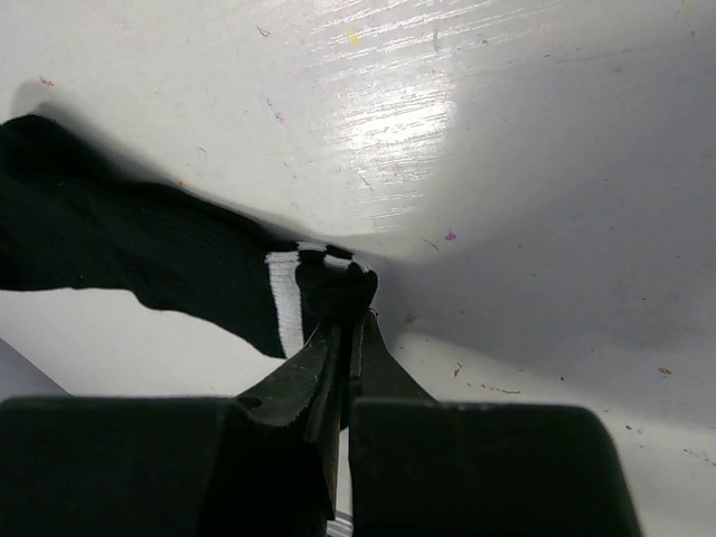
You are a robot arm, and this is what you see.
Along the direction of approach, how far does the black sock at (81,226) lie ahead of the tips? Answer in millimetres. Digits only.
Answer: 39
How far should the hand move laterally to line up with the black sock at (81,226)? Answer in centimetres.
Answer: 10.7 left
